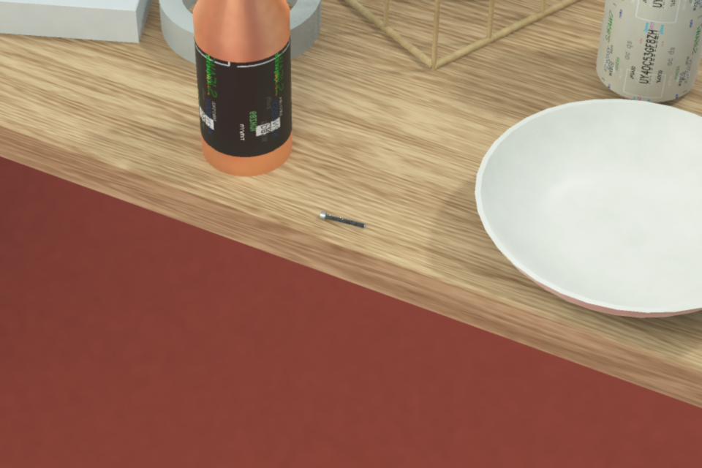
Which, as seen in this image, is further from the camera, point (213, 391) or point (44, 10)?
point (213, 391)

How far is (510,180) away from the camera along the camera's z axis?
0.904 m

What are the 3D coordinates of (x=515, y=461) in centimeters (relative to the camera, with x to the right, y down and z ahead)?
(16.9, 23.4, 164.7)

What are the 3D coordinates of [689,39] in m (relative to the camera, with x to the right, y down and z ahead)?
(0.201, -0.116, 0.952)

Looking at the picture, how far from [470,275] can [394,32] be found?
216mm

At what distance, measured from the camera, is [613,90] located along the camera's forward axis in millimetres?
987

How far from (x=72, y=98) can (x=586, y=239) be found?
328 millimetres

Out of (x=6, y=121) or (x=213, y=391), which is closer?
(x=6, y=121)

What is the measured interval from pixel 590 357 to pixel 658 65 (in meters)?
0.201

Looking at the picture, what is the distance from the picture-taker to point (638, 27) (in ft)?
3.104

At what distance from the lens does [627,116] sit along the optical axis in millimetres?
931

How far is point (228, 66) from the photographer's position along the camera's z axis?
881mm

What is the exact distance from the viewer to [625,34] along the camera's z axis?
37.61 inches

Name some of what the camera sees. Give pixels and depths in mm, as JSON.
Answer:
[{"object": "bowl", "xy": [601, 205], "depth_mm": 916}]

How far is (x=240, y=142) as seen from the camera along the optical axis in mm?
918

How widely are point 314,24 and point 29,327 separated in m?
0.856

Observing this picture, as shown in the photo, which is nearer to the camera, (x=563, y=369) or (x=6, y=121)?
(x=6, y=121)

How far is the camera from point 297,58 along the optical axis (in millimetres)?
1017
